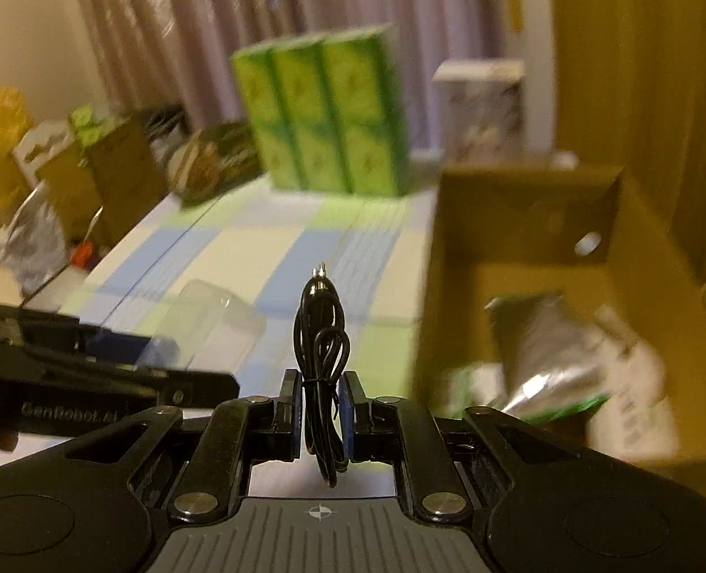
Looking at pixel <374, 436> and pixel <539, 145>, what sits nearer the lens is pixel <374, 436>.
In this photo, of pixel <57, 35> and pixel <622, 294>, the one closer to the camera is pixel <622, 294>.
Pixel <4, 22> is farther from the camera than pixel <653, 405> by 826 mm.
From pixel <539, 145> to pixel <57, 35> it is 2037 mm.
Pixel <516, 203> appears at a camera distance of 433 mm.
